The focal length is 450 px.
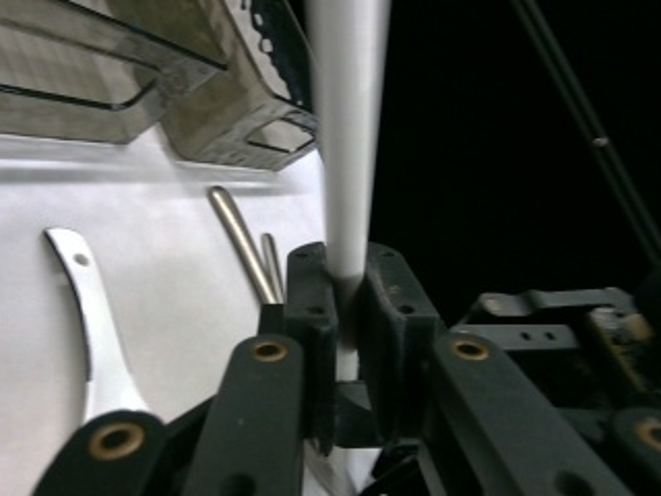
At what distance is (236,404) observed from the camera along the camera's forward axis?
0.190 feet

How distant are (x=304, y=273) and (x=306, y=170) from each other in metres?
0.386

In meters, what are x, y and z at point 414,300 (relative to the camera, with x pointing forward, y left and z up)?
(0.082, -0.015, -0.010)

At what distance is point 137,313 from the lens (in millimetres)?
203

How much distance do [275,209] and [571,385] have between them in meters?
0.265

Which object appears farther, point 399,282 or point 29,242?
point 29,242

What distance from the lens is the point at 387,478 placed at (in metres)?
0.303

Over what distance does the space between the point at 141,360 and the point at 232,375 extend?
15.1 cm

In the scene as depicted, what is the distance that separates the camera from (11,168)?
17.8 centimetres

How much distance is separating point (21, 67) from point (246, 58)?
4.81 inches

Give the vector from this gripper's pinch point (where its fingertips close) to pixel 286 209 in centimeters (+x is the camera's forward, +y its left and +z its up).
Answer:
(27.5, 4.1, 4.1)

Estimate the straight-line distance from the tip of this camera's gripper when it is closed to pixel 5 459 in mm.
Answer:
122

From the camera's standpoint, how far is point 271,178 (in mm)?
392

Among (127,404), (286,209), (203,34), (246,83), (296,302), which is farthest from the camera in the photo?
(286,209)

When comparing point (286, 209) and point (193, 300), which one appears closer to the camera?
point (193, 300)

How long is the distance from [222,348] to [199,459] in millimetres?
201

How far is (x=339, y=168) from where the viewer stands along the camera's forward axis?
0.076m

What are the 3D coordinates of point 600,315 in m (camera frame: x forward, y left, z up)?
(0.155, -0.090, -0.022)

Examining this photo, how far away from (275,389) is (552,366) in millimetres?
121

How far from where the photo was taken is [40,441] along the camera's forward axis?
0.474 feet

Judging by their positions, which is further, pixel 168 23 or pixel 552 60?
pixel 552 60

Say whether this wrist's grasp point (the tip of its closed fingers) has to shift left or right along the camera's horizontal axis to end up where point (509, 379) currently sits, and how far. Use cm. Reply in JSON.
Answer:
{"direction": "right", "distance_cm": 2.2}

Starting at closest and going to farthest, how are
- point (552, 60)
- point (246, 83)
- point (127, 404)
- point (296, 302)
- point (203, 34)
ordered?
point (296, 302) < point (127, 404) < point (203, 34) < point (246, 83) < point (552, 60)

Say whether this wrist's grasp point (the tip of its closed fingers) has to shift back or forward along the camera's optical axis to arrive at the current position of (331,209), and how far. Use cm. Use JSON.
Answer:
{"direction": "back", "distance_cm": 3.1}

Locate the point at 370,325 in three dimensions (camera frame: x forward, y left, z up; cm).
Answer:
(8.8, -0.8, -1.5)

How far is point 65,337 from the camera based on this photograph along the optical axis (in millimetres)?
167

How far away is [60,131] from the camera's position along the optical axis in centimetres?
19.8
